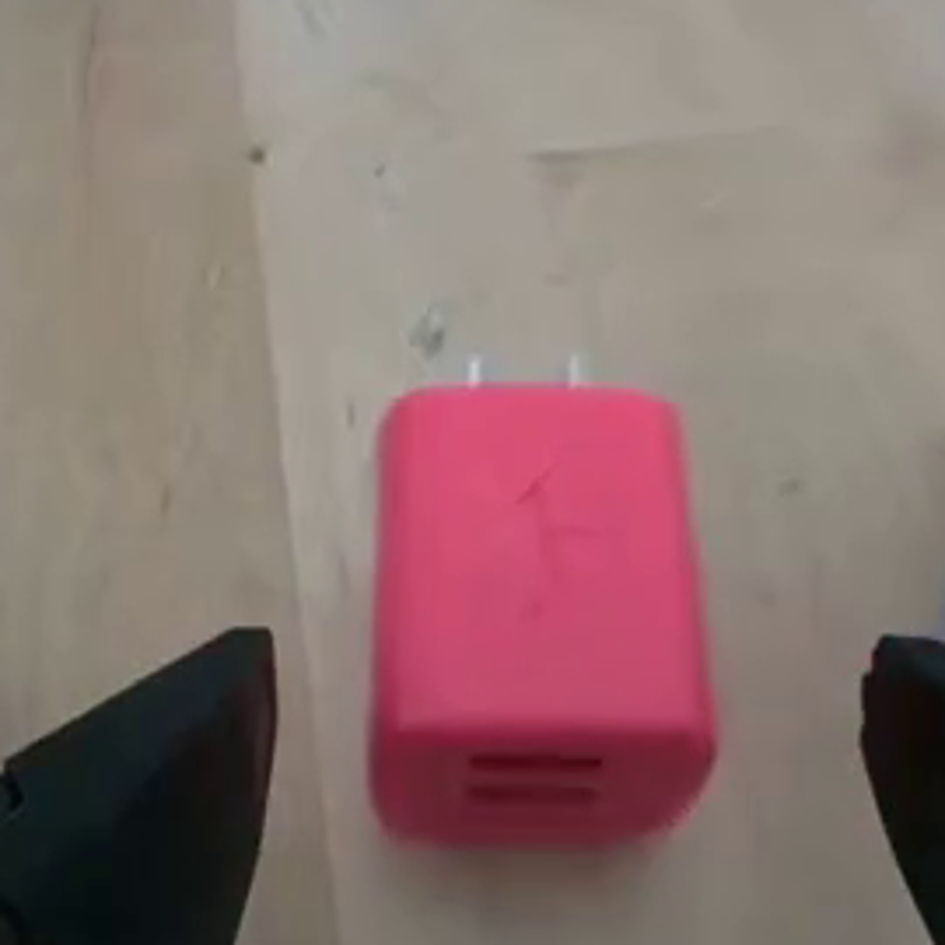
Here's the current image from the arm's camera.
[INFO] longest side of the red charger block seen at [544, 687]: 4.6 centimetres
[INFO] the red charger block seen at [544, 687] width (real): 3.0 centimetres
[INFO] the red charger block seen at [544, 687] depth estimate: 9.8 centimetres
